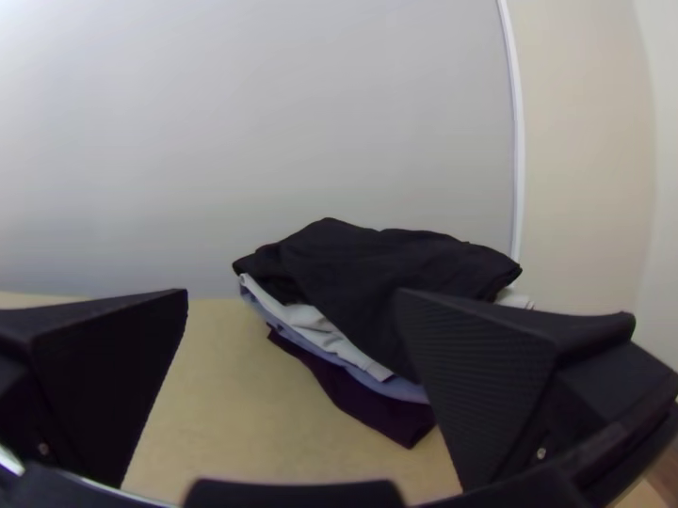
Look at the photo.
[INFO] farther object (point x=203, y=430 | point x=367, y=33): Point x=367, y=33
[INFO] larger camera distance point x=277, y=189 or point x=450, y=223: Point x=450, y=223
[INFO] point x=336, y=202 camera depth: 59.2cm
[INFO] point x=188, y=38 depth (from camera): 44.6cm
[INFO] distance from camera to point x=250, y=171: 54.5cm
